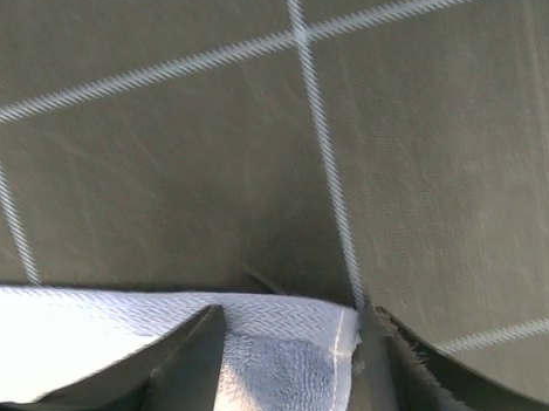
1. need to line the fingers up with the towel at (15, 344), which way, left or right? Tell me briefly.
The towel? left.
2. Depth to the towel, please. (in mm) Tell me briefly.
155 millimeters.
